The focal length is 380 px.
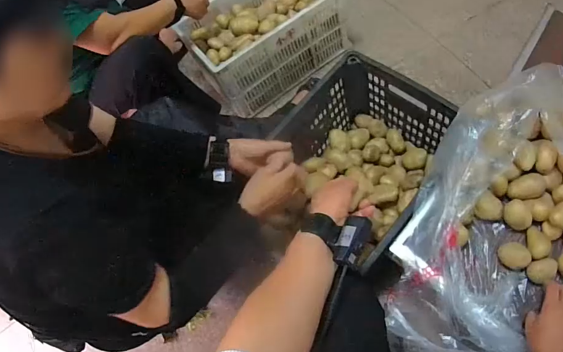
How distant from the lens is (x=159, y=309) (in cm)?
49.7

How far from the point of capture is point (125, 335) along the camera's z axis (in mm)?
629

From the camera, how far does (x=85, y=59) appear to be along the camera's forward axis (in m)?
0.956

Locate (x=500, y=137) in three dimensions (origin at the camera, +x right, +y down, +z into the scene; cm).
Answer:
(38.6, -7.1, 58.6)

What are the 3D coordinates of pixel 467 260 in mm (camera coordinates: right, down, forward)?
(344, 154, 629)

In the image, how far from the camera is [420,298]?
668mm

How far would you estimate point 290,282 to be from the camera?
0.400 m

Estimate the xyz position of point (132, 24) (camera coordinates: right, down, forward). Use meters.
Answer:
(-0.368, -0.380, 0.840)

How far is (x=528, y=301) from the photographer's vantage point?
1.875 feet

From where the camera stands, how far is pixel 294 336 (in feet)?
1.240

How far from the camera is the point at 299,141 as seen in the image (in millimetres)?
972

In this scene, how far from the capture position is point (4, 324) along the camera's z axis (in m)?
1.139
